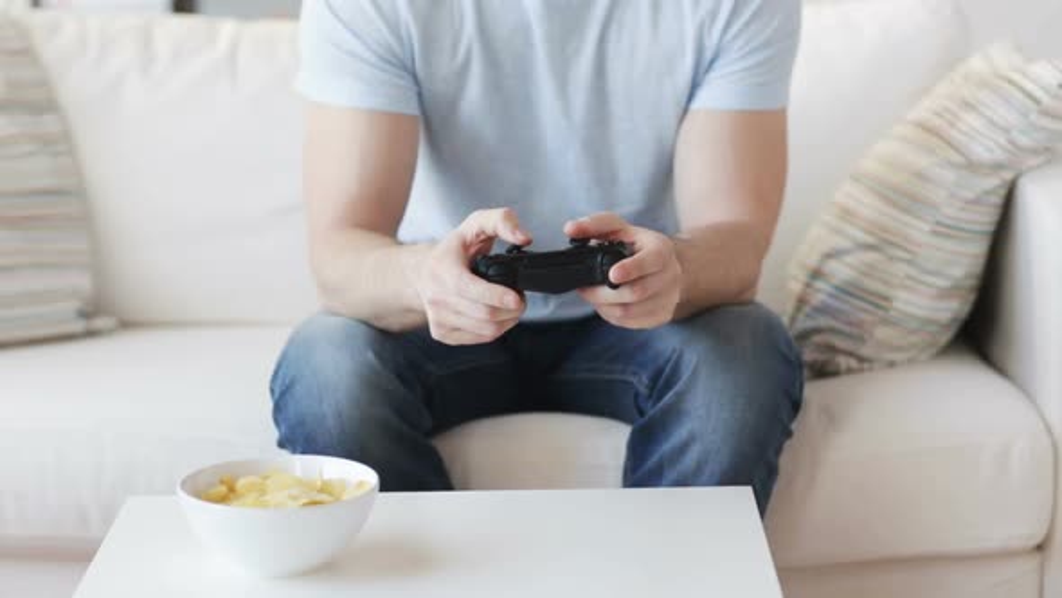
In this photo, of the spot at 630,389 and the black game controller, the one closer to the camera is the black game controller.
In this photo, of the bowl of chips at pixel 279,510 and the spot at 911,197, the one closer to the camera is the bowl of chips at pixel 279,510.
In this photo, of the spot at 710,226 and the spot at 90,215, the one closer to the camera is the spot at 710,226.
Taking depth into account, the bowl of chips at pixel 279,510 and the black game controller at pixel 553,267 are 0.38m apart.
